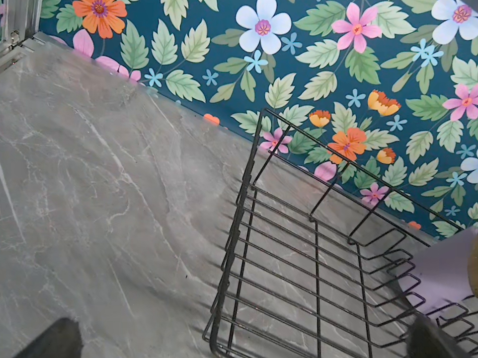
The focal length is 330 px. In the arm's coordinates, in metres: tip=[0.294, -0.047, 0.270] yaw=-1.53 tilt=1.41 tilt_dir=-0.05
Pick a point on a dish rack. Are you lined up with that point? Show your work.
Dish rack: pixel (315, 308)
Spot straight below the gripper: below the picture
Offset right in the picture ~ 0.247 m
Offset up in the picture ~ 0.185 m
Picture right, in the arm's axes = (cos(yaw), sin(yaw)) = (cos(-1.53), sin(-1.53)) = (0.041, -0.999)
Picture up, in the arm's axes = (-sin(yaw), cos(yaw)) = (0.999, 0.041)
Move = offset right * picture right + offset up * picture up = 0.247 * (0.041, -0.999) + 0.185 * (0.999, 0.041) = (0.195, -0.239) m
Goal = tip + move = (0.294, -0.047) + (0.195, -0.239) = (0.489, -0.286) m
Length of the move = sqrt(0.195**2 + (-0.239)**2) = 0.308 m
Lined up (within 0.02 m)? 0.308 >= 0.02, so no
